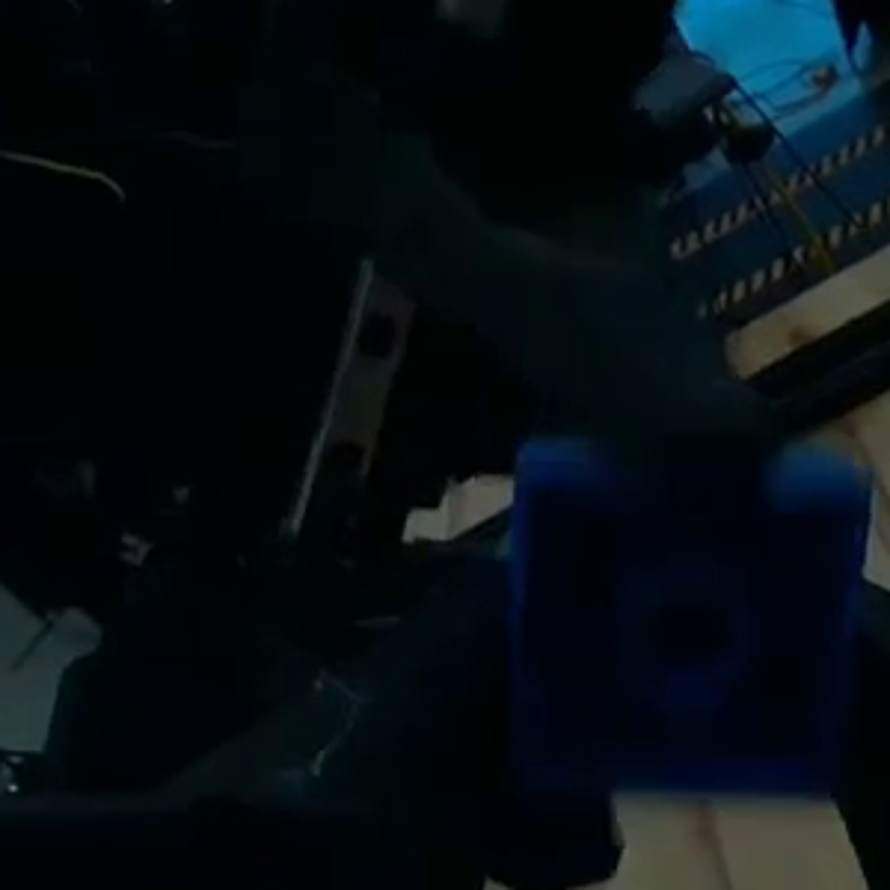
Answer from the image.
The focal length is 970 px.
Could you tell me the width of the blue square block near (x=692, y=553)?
Approximately 30 millimeters
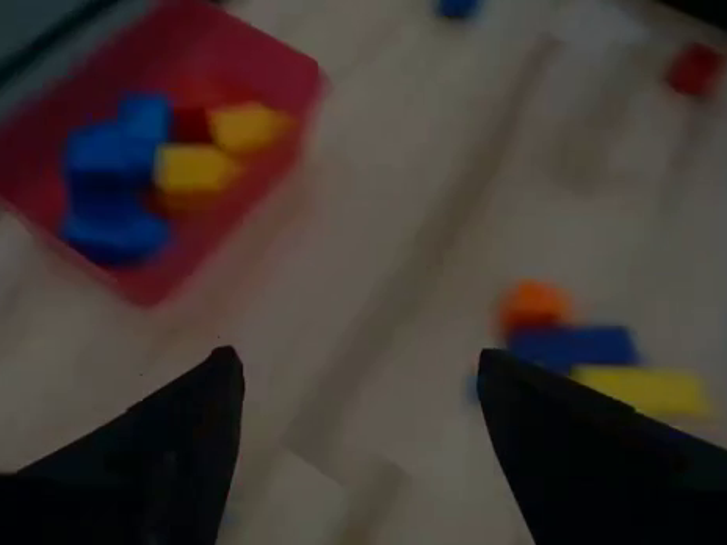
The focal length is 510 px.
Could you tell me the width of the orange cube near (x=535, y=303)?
Approximately 36 millimeters
